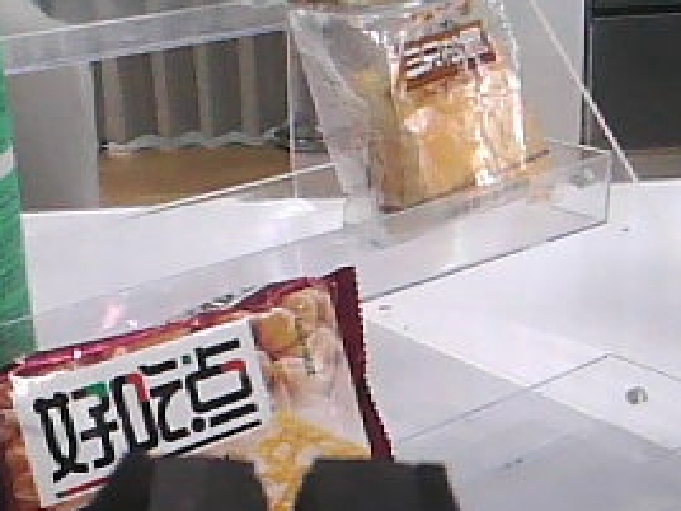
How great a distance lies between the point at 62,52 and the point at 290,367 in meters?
0.152

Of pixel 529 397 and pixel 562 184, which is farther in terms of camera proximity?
pixel 529 397

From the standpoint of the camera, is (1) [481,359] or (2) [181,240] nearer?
(1) [481,359]

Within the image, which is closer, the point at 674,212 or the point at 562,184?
the point at 562,184

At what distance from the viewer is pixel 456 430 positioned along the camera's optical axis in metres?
0.581

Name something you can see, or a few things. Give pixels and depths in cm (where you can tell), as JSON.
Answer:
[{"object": "clear rack", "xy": [588, 169]}, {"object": "maroon-edged packet", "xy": [168, 423], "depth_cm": 36.8}]

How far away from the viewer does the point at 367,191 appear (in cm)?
51.3

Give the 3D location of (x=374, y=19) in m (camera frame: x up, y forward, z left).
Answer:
(0.095, 0.500, -0.014)

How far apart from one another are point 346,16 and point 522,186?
101 mm

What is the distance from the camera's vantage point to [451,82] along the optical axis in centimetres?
51.1

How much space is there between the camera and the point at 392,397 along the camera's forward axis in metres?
0.616

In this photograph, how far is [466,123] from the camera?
51.5 cm

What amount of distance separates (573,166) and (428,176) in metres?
0.074

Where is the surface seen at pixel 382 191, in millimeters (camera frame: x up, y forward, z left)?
(26, 505, -17)

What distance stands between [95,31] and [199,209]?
460mm

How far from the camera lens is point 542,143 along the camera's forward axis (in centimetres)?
54.9

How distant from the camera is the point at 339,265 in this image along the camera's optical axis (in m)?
0.452

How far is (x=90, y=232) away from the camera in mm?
886
